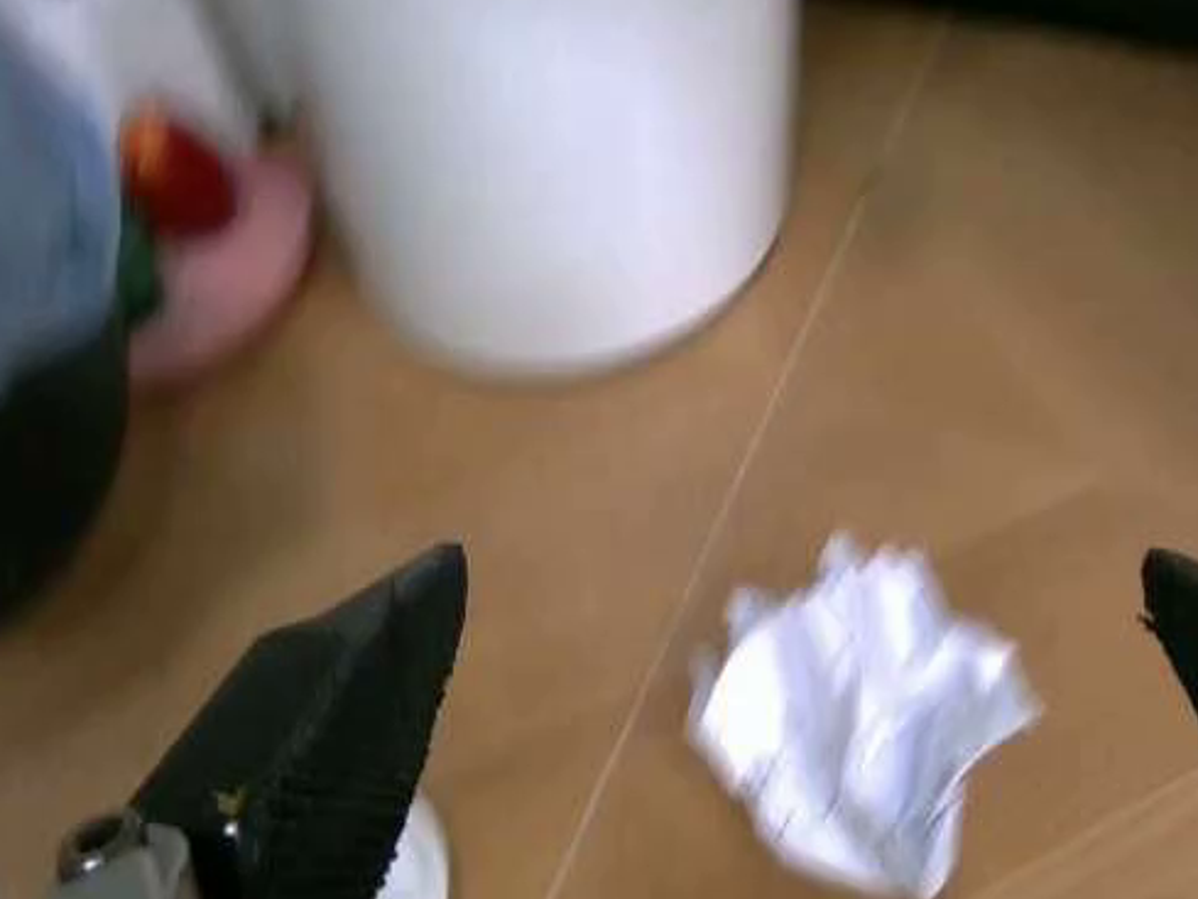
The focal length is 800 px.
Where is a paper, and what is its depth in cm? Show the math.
Pixel: (858, 709)
Endpoints: (727, 639), (970, 772)
Size in pixels = sqrt((970 - 727)**2 + (772 - 639)**2) = 277 px
Real size ~ 11.7 cm
Distance from the camera = focal length * real size / size in pixels = 800 * 11.7 / 277 = 33.8 cm
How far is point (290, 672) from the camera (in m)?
0.087
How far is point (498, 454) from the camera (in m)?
0.518
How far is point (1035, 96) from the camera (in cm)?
70.9
